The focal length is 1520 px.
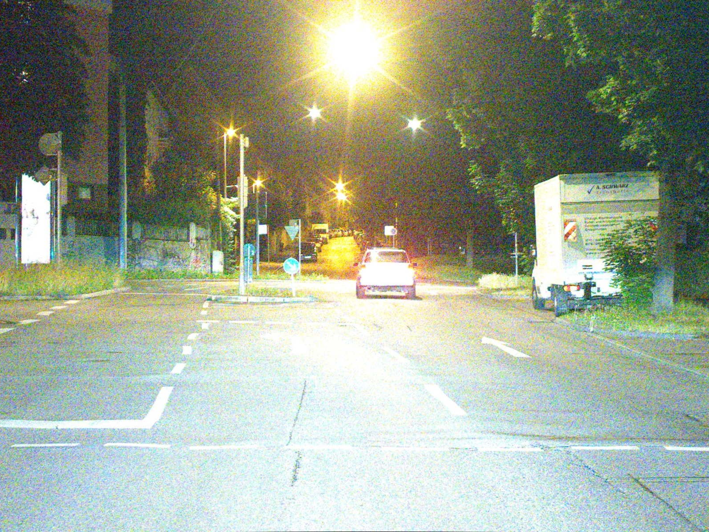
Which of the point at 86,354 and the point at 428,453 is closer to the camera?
the point at 428,453

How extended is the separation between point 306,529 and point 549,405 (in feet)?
22.9

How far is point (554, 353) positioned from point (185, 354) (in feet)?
18.3

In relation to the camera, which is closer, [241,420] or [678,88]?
[241,420]

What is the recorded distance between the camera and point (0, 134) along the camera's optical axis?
48356mm

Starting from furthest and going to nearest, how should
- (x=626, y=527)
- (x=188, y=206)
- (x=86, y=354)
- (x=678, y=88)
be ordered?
(x=188, y=206) > (x=678, y=88) > (x=86, y=354) > (x=626, y=527)

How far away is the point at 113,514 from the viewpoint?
28.3ft

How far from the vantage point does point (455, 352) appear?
22.4 metres

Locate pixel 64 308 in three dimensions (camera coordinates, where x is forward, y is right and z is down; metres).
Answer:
(32.37, -6.18, 0.91)

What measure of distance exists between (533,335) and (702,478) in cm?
1664

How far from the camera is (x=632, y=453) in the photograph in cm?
1138

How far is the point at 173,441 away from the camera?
12.0 meters

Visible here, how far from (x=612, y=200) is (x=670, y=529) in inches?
930

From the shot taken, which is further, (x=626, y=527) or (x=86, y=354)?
(x=86, y=354)

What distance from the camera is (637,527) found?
331 inches

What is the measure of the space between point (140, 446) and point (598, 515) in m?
4.05

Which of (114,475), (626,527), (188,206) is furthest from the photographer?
(188,206)

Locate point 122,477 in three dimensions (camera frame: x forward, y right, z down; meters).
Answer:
(10.01, -1.53, 1.38)

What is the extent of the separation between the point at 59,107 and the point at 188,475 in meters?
40.6

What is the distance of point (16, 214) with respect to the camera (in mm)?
64006

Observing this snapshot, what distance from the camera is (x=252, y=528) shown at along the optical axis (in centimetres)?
824

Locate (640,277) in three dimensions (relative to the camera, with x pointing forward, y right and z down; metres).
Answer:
(29.22, 5.50, 0.23)

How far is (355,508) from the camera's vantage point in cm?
893
